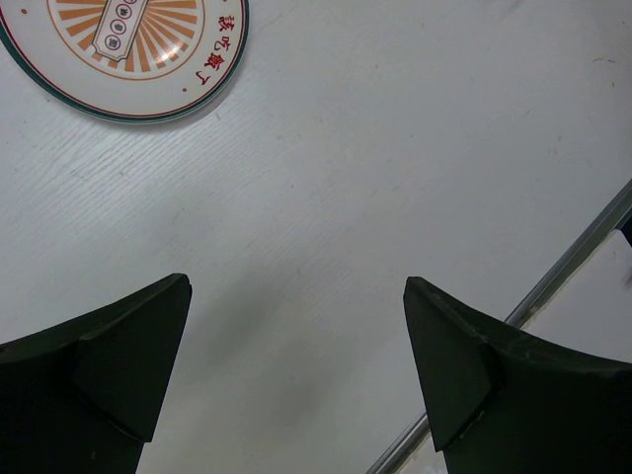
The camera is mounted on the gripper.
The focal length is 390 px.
In the photo, the cream plate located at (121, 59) is found to the left of the gripper.
The distance between the camera and the cream plate comes out to 302 millimeters.
